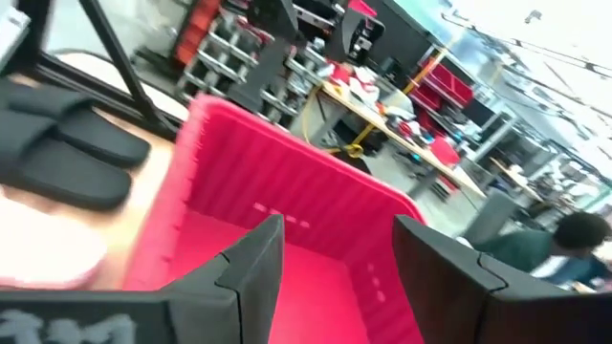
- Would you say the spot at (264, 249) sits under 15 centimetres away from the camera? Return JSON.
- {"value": true}
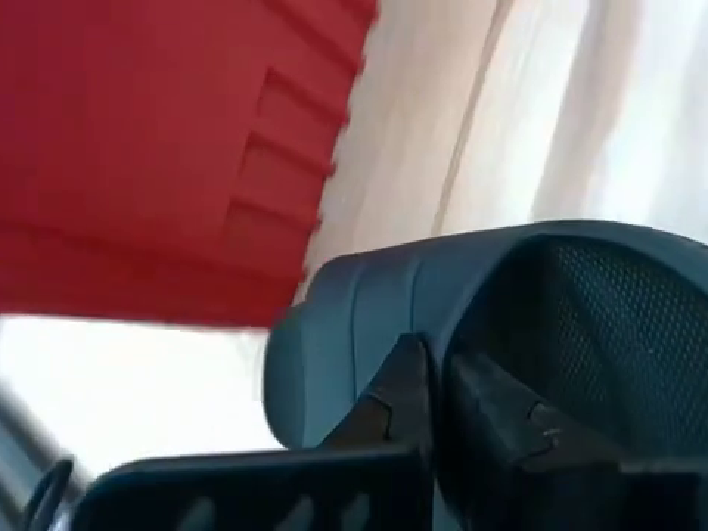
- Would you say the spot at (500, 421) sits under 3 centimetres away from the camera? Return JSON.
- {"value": false}
